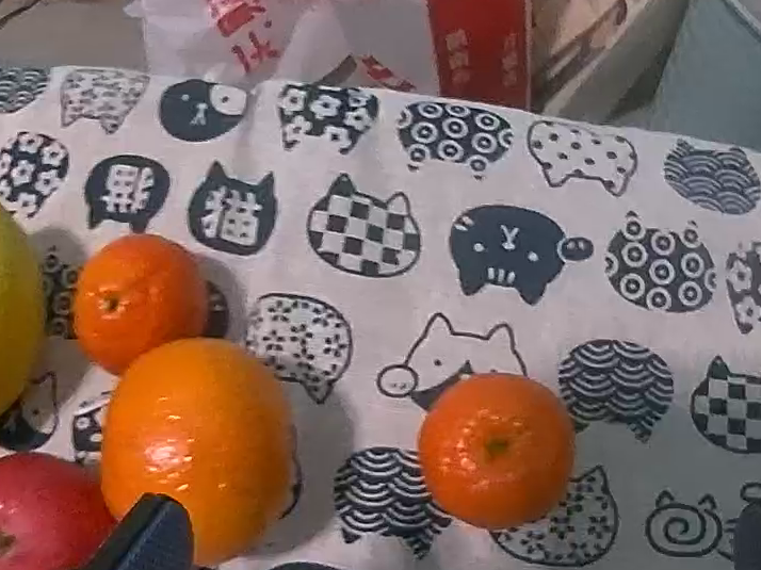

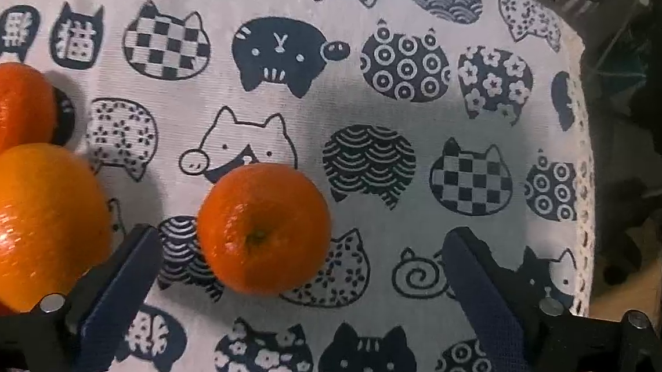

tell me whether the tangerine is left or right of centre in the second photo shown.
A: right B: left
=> B: left
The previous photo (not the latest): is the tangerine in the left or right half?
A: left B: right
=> B: right
